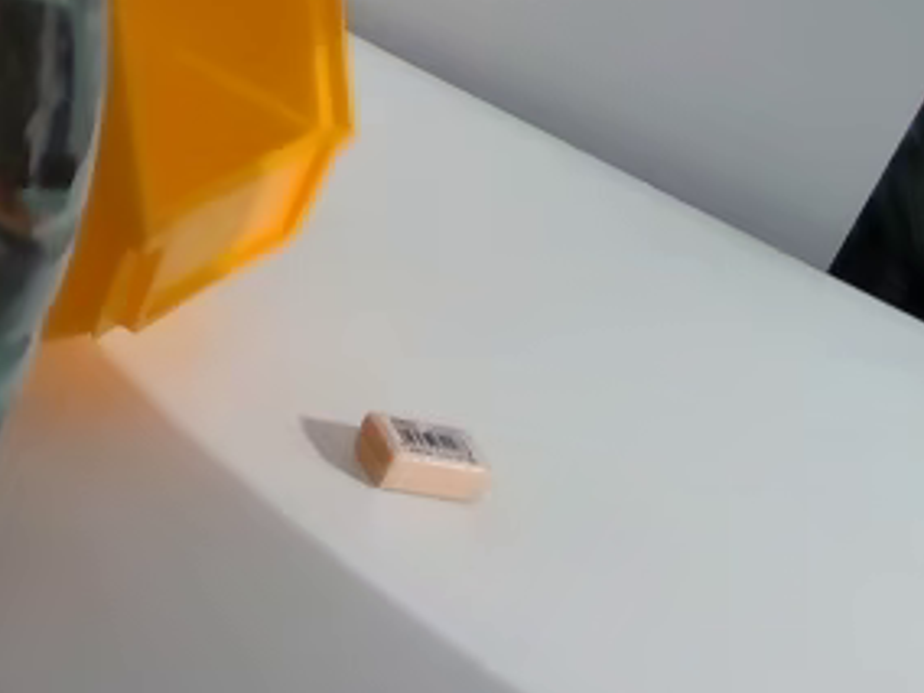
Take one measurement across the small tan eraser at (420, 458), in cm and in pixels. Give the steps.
True span ≈ 3.4 cm
Endpoints: (360, 447), (485, 470)
Span in pixels = sqrt((485 - 360)^2 + (470 - 447)^2) = 127 px
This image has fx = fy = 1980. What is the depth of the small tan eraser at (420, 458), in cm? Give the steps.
Depth = focal length * true span / span in pixels = 1980 * 3.4 / 127 = 53.0 cm
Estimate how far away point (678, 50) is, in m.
0.873
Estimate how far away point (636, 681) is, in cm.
49.0
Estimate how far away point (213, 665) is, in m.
0.429
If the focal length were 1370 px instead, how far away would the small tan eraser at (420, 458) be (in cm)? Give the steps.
Depth = focal length * true span / span in pixels = 1370 * 3.4 / 127 = 36.7 cm
